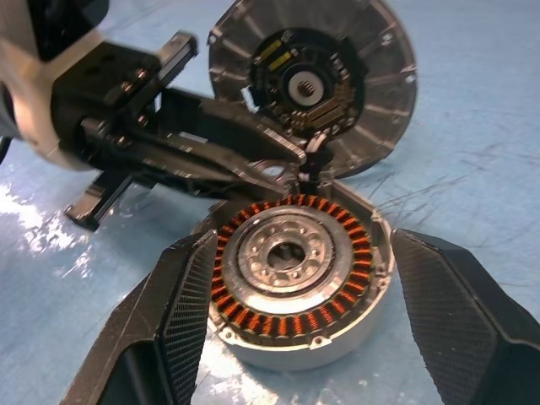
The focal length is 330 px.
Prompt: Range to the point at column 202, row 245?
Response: Close to 8.8 cm.

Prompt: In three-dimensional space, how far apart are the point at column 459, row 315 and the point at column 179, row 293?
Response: Looks like 5.9 cm.

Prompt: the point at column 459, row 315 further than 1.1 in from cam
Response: Yes.

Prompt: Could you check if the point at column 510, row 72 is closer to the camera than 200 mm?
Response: No.

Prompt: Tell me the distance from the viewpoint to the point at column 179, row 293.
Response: It's 7.1 cm away.

